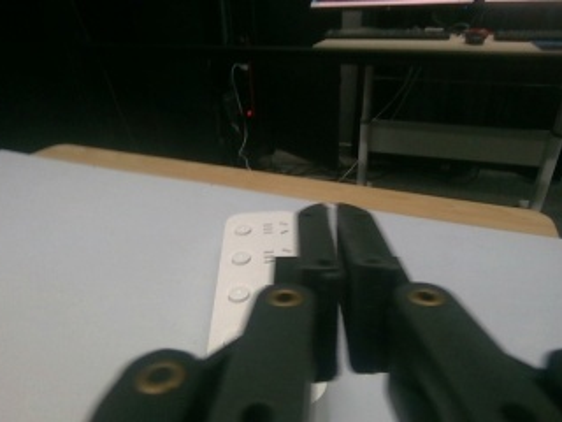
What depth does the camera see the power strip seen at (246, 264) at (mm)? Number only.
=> 300
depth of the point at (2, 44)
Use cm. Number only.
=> 106.3
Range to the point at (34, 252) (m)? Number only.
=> 0.381
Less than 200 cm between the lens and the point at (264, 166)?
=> no
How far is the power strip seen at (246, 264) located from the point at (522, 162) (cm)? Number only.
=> 179.7
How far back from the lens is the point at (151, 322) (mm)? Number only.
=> 292
